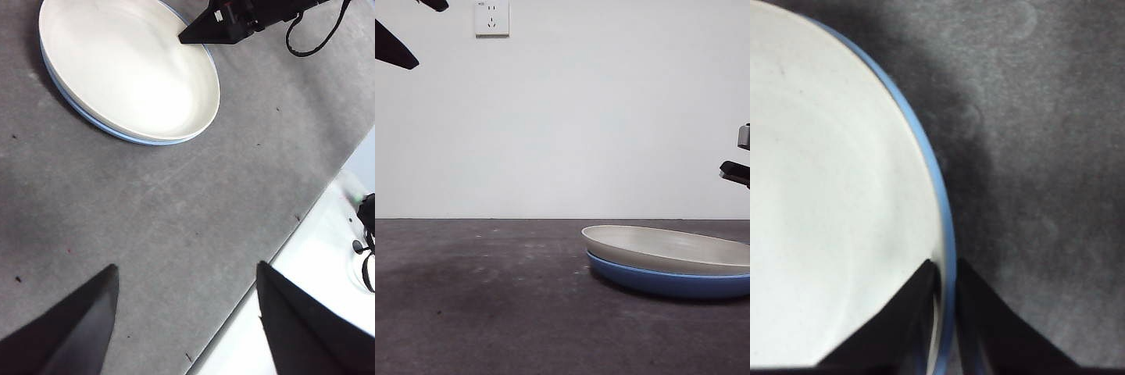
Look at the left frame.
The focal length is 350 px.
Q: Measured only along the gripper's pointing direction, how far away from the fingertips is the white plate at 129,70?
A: 0.31 metres
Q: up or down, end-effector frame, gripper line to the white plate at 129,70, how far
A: Up by 0.05 metres
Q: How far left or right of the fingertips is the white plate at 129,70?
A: Left by 0.07 metres
